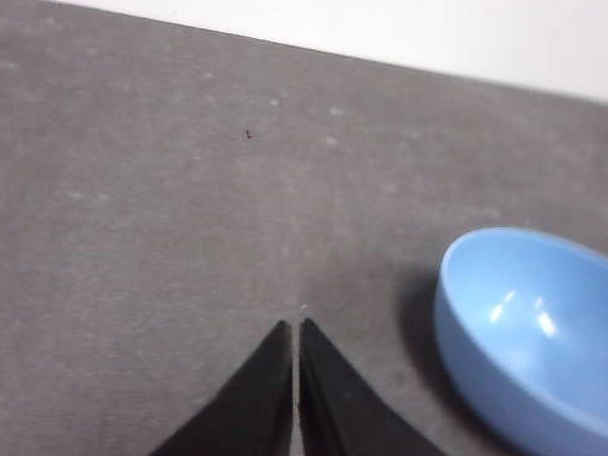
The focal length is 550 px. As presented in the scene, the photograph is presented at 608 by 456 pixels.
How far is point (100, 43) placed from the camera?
1.833 feet

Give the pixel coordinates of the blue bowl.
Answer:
(563,347)

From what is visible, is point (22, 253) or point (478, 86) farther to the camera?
point (478, 86)

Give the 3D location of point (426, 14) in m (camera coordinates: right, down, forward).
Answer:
(0.153, -0.267, 0.686)

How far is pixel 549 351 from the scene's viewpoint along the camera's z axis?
31.4 cm

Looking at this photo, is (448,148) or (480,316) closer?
(480,316)

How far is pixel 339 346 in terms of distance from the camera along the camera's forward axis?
29.4cm

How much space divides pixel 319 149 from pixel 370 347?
222mm

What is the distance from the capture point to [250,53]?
0.634 meters

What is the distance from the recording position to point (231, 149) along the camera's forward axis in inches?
17.31

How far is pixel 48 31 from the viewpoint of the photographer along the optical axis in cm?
55.2

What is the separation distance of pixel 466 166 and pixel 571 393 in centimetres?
26.4

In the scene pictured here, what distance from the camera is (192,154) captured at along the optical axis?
418mm

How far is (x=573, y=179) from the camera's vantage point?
551 mm

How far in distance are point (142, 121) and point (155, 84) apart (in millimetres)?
80

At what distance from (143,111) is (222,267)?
199 mm

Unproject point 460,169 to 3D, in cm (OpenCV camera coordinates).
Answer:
(14.3, -5.4, 50.9)

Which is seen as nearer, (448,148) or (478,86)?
(448,148)
